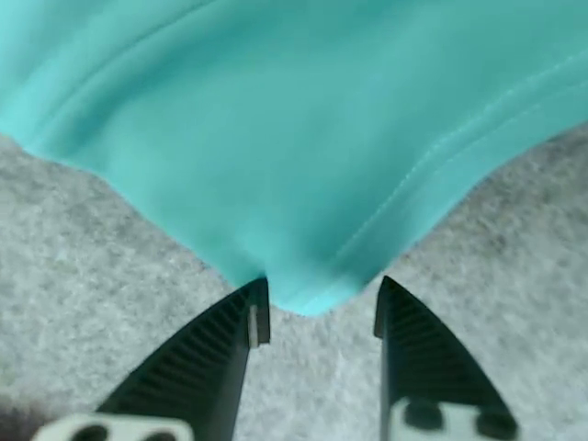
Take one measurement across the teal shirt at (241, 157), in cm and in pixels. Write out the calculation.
Physical span: about 13.5 cm
Edge pixels: (42, 157), (513, 157)
Apparent span = 513 - 42 = 471 px
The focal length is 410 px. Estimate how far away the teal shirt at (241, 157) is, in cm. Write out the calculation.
Distance from the camera = focal length * physical span / apparent span = 410 * 13.5 / 471 = 11.8 cm
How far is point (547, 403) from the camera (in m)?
0.151
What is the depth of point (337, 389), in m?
0.153
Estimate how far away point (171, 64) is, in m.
0.112
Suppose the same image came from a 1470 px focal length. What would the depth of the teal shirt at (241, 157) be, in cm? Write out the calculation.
Distance from the camera = focal length * physical span / apparent span = 1470 * 13.5 / 471 = 42.1 cm
